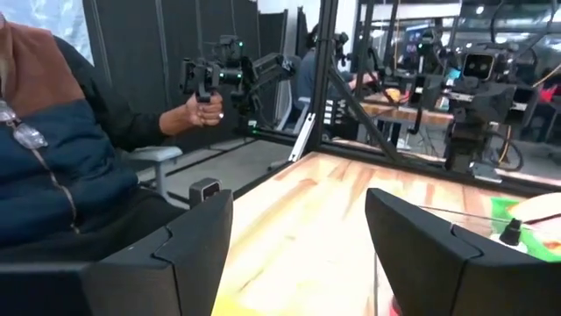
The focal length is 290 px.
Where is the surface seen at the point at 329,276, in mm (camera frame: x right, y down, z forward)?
(62, 149, 350)

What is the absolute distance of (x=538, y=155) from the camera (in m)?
3.620

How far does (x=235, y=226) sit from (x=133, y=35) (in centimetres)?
245.9

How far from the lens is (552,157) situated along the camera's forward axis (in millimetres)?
3581

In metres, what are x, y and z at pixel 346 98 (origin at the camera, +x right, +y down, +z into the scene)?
(0.175, -0.146, 0.737)

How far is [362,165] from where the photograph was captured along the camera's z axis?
0.734 meters

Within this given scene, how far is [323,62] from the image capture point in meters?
0.737

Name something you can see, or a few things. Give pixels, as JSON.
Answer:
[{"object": "seated person", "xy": [60, 167]}]

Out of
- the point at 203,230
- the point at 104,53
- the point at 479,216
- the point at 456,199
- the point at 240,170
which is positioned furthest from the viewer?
the point at 240,170

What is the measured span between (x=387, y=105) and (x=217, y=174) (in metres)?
1.621

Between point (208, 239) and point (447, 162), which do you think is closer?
point (208, 239)

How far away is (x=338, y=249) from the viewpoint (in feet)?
1.318

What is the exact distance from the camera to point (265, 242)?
0.407 meters

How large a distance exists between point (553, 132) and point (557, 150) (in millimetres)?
284

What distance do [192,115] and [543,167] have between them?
405.9 cm

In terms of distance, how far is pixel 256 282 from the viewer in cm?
33.6

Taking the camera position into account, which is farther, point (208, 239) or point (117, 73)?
point (117, 73)

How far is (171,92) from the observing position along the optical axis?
2.728 metres
